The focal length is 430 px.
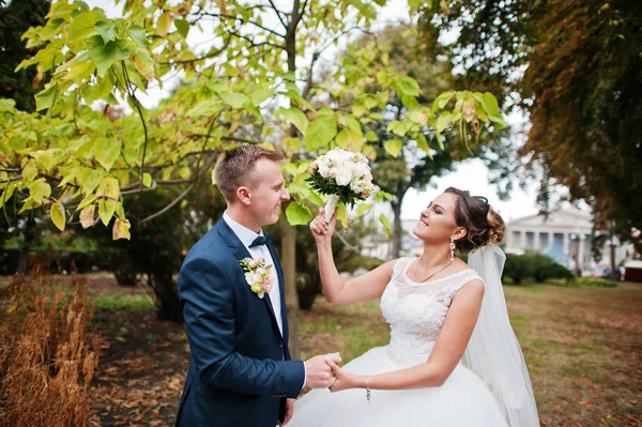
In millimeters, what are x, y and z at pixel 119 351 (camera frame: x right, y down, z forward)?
(-2710, 1855, 5777)

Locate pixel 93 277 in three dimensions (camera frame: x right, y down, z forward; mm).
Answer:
(-7572, 2138, 14320)

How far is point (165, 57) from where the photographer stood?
134 inches

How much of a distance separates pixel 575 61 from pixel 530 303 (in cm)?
984

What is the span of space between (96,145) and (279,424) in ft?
6.01

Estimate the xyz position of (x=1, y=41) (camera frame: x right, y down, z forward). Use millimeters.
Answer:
(-3691, -1991, 4969)

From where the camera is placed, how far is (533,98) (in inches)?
230

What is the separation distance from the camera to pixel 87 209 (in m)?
2.27

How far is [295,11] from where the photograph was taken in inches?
137

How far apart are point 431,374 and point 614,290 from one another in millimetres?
22596

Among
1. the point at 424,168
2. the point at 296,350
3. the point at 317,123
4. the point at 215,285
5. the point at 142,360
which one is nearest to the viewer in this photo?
the point at 215,285

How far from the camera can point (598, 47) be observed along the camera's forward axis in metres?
4.99

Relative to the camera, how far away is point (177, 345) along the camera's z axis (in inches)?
251

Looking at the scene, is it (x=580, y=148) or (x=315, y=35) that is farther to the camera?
(x=580, y=148)

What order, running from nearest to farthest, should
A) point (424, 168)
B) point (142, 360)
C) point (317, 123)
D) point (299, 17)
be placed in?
1. point (317, 123)
2. point (299, 17)
3. point (142, 360)
4. point (424, 168)

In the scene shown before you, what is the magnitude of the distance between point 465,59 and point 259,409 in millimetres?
5484

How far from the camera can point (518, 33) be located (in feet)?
16.8

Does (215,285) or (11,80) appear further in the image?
(11,80)

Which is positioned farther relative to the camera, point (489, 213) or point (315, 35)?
point (315, 35)

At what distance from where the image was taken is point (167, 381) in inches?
192

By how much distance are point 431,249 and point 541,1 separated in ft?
13.7

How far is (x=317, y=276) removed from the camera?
9445 millimetres

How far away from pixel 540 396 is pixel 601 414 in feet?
1.99
